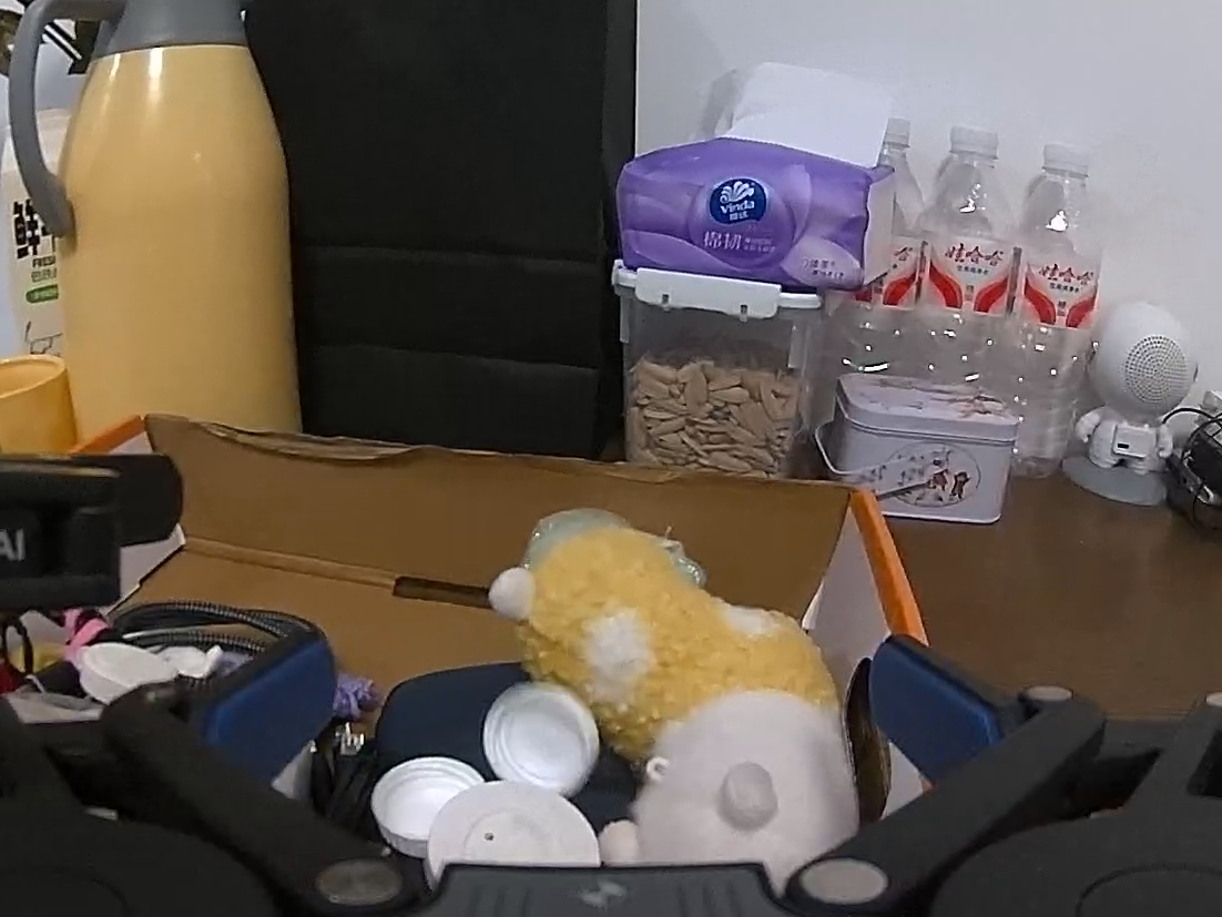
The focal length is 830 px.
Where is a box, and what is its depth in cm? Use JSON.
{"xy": [933, 448], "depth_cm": 43.3}
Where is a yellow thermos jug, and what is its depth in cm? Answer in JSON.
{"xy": [169, 203], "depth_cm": 35.1}
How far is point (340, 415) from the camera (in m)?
0.518
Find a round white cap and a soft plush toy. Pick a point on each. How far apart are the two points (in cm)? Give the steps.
Round white cap: at (538, 733), depth ≈ 21.6 cm
Soft plush toy: at (711, 693), depth ≈ 21.0 cm
Offset across the image ≈ 4.8 cm
Depth offset = 21.6 - 21.0 = 0.6 cm
Straight-line distance = √(offset across the image² + depth offset²) = √(4.8² + 0.6²) = 4.8 cm
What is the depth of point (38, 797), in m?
0.058
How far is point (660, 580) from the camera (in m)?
0.232
